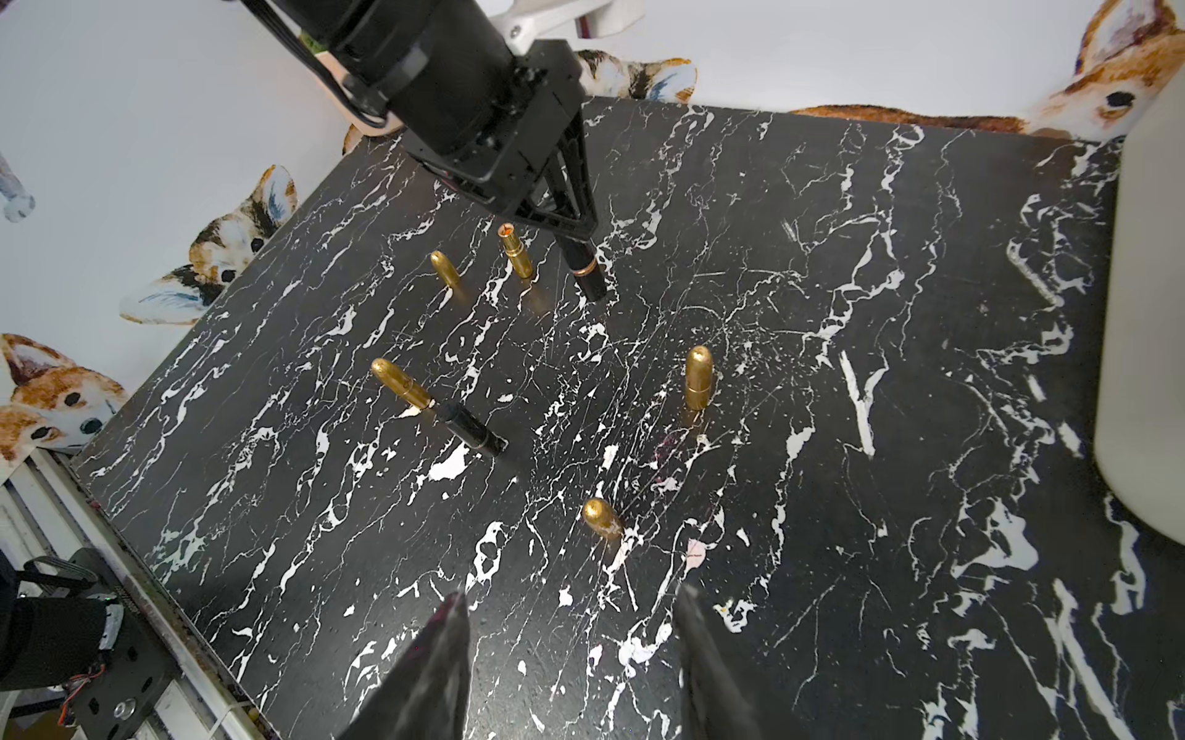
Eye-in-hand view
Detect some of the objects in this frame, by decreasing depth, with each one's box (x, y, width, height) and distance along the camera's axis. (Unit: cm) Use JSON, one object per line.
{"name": "gold lipstick cap", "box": [430, 250, 30, 40], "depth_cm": 45.6}
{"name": "gold lipstick cap", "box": [371, 358, 62, 52], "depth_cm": 36.4}
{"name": "gold lipstick cap", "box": [686, 345, 27, 66], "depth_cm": 30.0}
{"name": "gold lipstick cap", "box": [582, 498, 41, 43], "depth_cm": 25.5}

